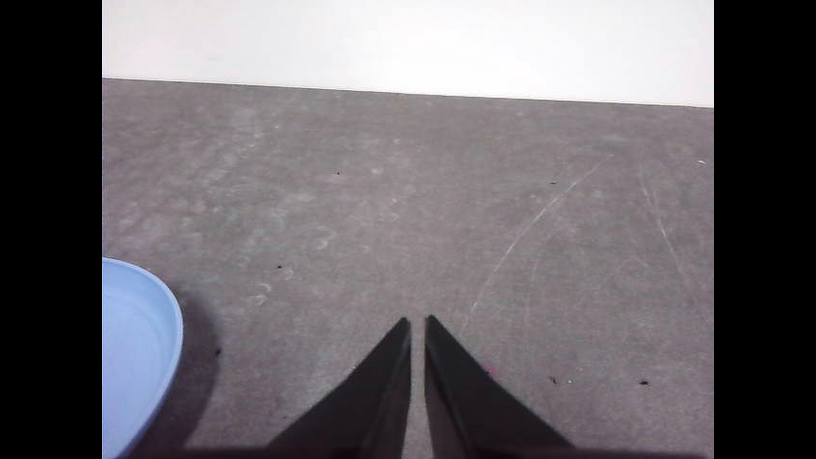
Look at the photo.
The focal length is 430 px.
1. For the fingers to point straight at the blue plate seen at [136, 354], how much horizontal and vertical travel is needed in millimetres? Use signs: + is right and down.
-163, 87
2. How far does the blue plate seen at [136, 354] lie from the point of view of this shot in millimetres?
252
